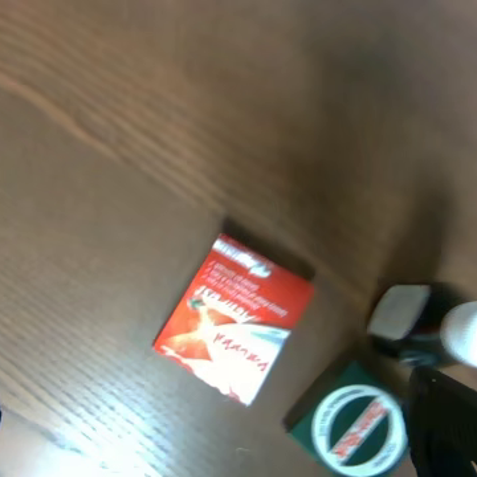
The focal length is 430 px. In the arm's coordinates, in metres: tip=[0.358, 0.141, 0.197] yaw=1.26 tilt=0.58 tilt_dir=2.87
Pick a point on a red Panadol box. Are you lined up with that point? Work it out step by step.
Red Panadol box: pixel (244, 302)
Spot straight below the gripper: (194, 328)
Offset right in the image ≈ 0.031 m
Offset up in the image ≈ 0.016 m
Image right, in the arm's axes = (cos(yaw), sin(yaw)) = (cos(1.26), sin(1.26)) = (0.306, 0.952)
Image up, in the arm's axes = (-sin(yaw), cos(yaw)) = (-0.952, 0.306)
Move = offset right × image right + offset up × image up = 0.031 × (0.306, 0.952) + 0.016 × (-0.952, 0.306) = (-0.006, 0.034) m
New position = tip + move = (0.358, 0.141) + (-0.006, 0.034) = (0.352, 0.175) m
Distance to move = √((-0.006)² + 0.034²) = 0.035 m
Lined up (within 0.02 m)? 0.035 ≥ 0.02, so no
